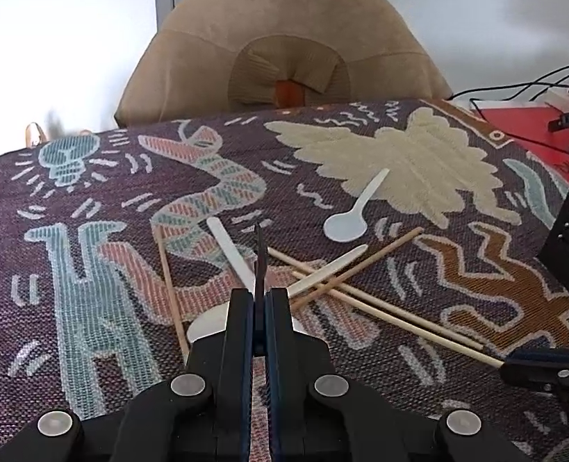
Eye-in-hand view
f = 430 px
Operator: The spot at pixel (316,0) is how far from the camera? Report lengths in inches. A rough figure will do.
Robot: ~27 in
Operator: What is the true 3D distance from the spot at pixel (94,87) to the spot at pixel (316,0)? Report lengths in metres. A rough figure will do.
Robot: ~1.22 m
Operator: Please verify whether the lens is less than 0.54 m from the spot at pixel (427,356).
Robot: yes
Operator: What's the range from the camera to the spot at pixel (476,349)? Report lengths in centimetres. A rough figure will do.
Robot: ~28 cm
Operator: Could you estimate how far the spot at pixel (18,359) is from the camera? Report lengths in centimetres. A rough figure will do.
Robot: ~25 cm
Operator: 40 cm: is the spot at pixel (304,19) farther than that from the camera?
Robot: yes
